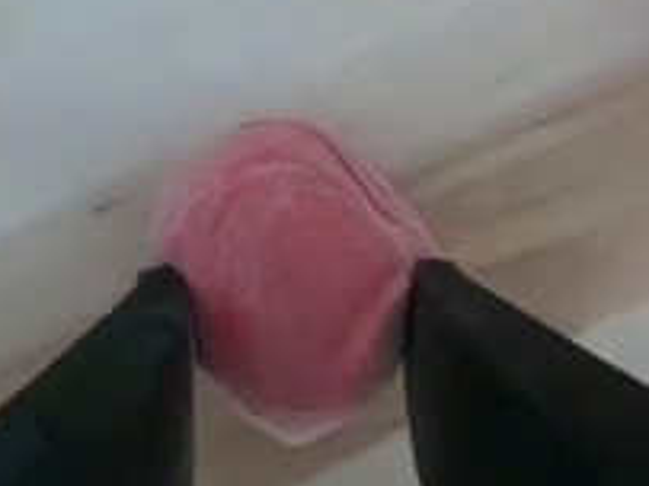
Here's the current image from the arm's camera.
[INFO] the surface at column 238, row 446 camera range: 136 millimeters
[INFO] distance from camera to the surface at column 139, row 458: 69 millimeters
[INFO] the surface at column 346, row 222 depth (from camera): 120 millimeters
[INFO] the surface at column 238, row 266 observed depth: 116 millimeters
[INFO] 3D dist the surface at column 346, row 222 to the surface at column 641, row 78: 47 millimeters
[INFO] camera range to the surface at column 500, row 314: 95 millimeters
